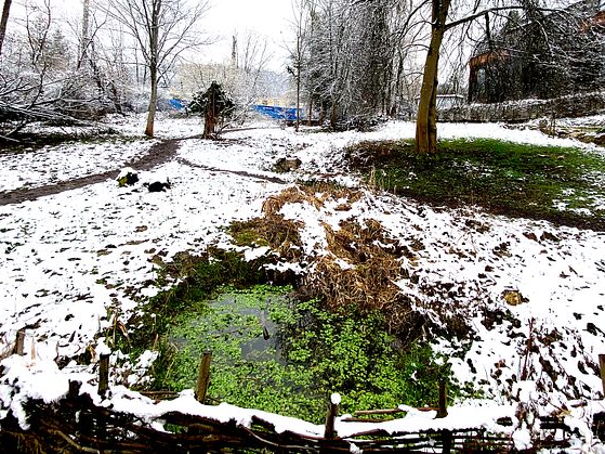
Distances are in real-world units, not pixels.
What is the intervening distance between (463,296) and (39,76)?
16315 mm

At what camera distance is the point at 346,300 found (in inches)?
187

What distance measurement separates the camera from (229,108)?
20248mm

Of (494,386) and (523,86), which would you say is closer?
(494,386)

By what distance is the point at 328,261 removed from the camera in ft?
17.4

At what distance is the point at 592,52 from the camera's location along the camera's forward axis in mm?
10250

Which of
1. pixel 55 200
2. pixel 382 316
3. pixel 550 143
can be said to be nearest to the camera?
pixel 382 316

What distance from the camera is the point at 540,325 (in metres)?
3.96

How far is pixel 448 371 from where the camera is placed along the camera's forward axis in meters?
3.62

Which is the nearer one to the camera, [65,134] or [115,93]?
[65,134]

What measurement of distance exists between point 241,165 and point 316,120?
18.8 m

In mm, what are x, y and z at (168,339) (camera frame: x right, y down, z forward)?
(-1429, 1212, 4010)

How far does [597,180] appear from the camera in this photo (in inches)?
317

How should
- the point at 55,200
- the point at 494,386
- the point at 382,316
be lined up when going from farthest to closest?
the point at 55,200 → the point at 382,316 → the point at 494,386

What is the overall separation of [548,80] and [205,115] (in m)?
15.5

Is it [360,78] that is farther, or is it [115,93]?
[115,93]

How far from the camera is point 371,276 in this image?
5.03 m

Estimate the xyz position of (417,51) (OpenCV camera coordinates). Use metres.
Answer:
(3.58, -5.44, 10.99)

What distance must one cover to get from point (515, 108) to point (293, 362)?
1653 centimetres

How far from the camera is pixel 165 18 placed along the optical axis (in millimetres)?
18296

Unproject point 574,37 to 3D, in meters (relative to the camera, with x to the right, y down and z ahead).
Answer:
(6.86, -4.78, 8.63)

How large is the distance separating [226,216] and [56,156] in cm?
806

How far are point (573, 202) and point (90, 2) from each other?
22.9 metres
